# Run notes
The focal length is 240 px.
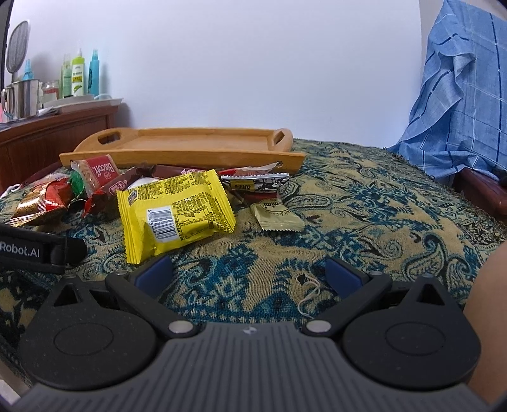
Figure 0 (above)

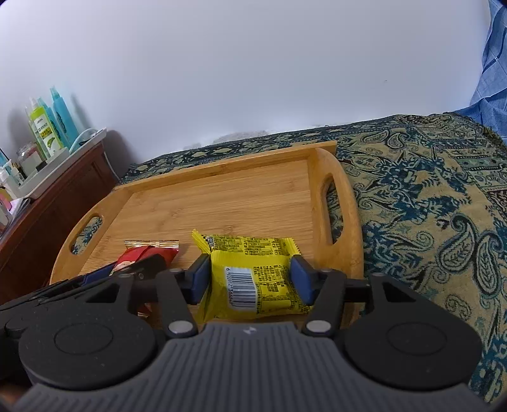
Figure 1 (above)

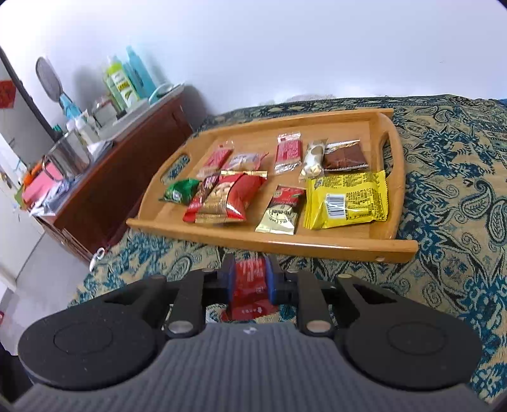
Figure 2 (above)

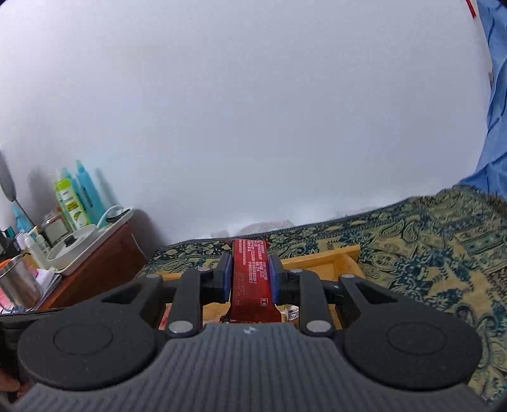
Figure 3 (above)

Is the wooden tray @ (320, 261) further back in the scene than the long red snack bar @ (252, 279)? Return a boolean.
true
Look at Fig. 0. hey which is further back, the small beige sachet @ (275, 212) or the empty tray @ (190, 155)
the empty tray
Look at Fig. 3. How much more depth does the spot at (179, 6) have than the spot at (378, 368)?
34.0cm
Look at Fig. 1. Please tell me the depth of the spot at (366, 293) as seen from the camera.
8.1cm
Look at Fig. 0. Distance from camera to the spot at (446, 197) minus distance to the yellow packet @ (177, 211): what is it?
11.9cm
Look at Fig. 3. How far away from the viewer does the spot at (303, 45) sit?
38.4cm
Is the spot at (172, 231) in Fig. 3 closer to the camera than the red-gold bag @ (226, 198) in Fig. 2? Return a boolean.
false
